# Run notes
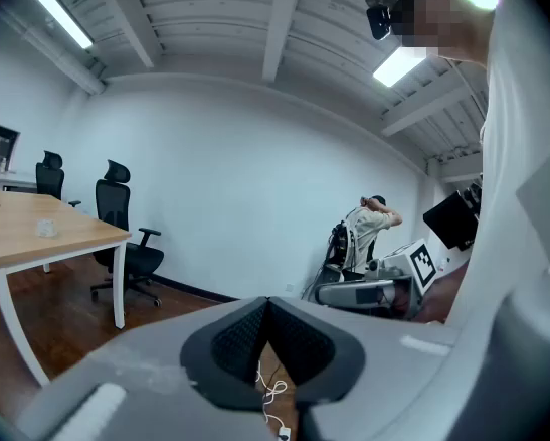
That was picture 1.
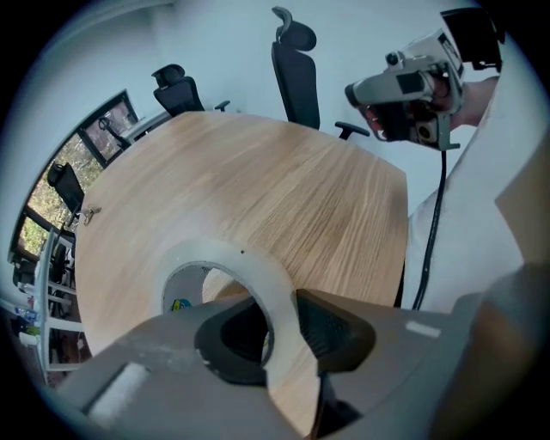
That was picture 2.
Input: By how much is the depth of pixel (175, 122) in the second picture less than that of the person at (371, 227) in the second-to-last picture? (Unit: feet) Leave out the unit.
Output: 2.6
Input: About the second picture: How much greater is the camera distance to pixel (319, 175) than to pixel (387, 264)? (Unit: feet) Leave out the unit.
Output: 0.3
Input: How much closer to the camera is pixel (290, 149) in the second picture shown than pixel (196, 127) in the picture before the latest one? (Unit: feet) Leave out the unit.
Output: 3.9
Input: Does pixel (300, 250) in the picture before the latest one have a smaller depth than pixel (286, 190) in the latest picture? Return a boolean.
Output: False
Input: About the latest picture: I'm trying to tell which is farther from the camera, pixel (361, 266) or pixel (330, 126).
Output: pixel (330, 126)
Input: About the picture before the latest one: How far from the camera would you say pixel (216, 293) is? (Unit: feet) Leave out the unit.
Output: 5.3
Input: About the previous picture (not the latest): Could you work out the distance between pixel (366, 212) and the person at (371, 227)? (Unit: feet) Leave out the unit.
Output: 0.6
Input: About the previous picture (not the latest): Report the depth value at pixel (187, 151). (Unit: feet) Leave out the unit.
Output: 4.8
